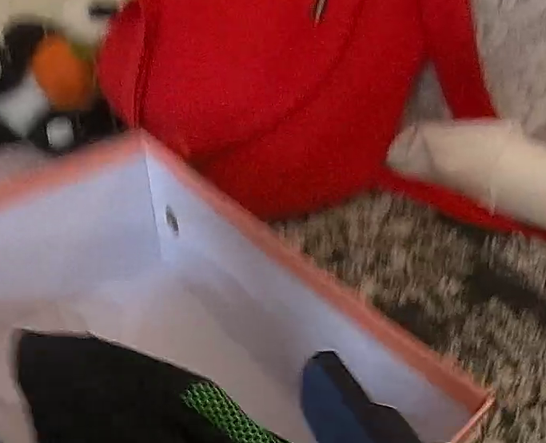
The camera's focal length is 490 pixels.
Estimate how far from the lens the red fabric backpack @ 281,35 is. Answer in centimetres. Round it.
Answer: 48 cm, roughly.
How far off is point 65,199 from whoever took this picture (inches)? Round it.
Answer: Point 65,199 sits about 14 in away.
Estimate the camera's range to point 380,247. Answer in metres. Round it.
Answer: 0.48 m or so.
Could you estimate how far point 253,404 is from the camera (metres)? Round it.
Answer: Depth: 0.31 m.
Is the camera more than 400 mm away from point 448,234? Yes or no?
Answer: yes
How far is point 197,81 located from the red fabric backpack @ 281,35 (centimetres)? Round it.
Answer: About 10 cm apart.
